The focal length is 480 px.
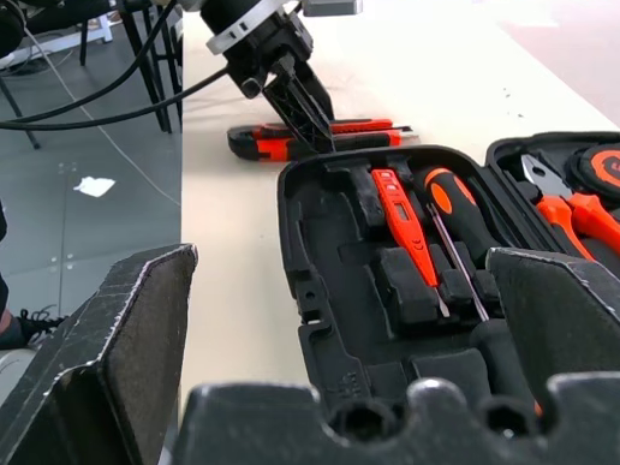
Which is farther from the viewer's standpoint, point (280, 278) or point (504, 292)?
point (280, 278)

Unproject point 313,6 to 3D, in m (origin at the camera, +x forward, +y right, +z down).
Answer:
(0.321, 0.003, -0.150)

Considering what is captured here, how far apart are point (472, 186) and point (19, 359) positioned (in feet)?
1.199

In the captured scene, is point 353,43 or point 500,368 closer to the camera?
point 500,368

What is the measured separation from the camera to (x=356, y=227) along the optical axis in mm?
309

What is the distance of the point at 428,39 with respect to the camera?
0.567m

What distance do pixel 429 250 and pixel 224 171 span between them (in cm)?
17.2

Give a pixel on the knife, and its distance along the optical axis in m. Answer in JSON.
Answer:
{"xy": [347, 126], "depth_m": 0.386}

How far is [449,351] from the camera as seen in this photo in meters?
0.227

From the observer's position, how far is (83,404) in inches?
2.29

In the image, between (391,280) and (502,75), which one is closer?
(391,280)

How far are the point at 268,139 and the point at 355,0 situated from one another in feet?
0.367

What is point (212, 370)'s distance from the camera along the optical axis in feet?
0.788

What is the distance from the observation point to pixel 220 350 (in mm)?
249

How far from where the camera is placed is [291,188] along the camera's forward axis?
31.7 centimetres

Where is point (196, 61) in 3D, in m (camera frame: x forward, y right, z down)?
(0.506, -0.118, -0.179)

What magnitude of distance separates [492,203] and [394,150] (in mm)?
77

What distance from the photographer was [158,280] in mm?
78
